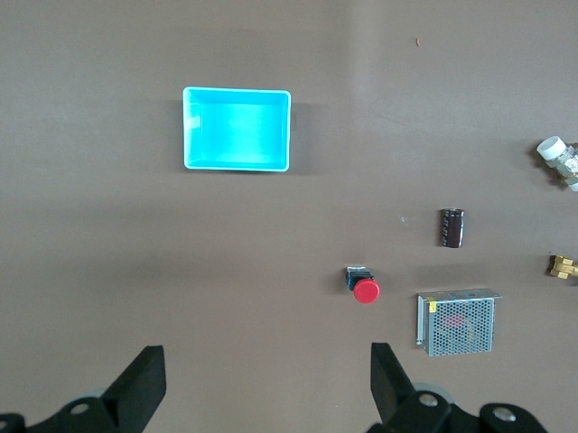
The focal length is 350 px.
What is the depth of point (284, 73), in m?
0.531
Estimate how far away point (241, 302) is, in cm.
59.1
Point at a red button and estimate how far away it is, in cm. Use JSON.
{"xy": [366, 290], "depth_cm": 51.8}
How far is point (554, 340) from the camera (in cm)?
62.8
